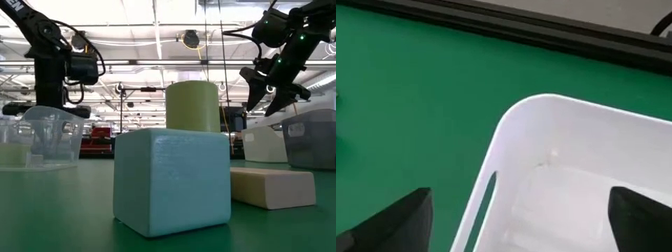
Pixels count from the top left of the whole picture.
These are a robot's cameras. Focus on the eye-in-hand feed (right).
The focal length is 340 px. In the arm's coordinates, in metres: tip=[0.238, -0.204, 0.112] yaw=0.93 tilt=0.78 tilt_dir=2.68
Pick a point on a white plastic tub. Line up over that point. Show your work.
White plastic tub: pixel (652, 162)
Spot straight below the gripper: (535, 243)
Offset right in the picture ≈ 0.067 m
Offset up in the picture ≈ 0.037 m
Picture right, in the arm's axes = (cos(yaw), sin(yaw)) = (cos(0.93), sin(0.93)) = (0.598, 0.802)
Picture up, in the arm's axes = (-sin(yaw), cos(yaw)) = (-0.802, 0.598)
Move = offset right × picture right + offset up × picture up = 0.067 × (0.598, 0.802) + 0.037 × (-0.802, 0.598) = (0.010, 0.076) m
Goal = tip + move = (0.238, -0.204) + (0.010, 0.076) = (0.248, -0.128) m
Length of the move = √(0.010² + 0.076²) = 0.077 m
Lined up already (within 0.02 m)? 0.077 ≥ 0.02, so no
